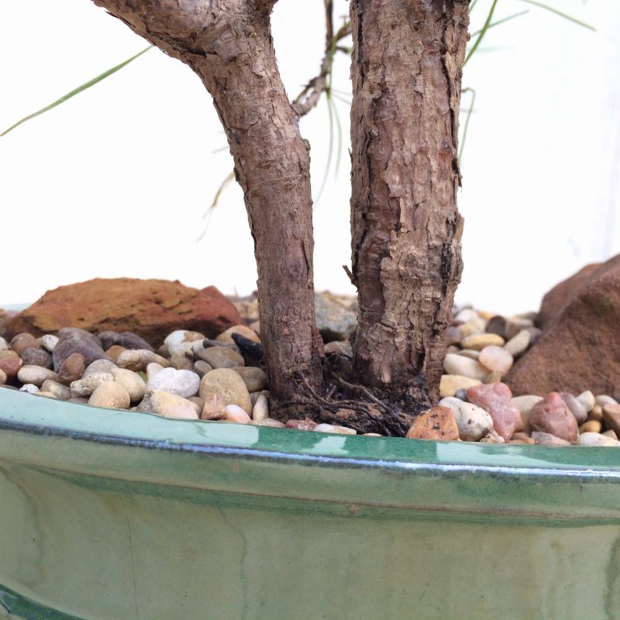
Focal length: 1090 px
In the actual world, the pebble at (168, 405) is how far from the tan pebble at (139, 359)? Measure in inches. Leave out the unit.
2.1
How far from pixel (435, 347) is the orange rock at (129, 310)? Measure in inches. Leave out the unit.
5.2
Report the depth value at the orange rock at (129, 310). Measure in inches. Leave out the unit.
16.6
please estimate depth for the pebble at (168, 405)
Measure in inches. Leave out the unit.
13.1
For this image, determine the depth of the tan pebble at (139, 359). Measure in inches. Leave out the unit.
15.1
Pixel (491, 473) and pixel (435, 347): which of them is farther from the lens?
pixel (435, 347)
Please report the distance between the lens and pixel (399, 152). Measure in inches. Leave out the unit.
12.9
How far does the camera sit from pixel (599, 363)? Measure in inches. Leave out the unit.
16.7
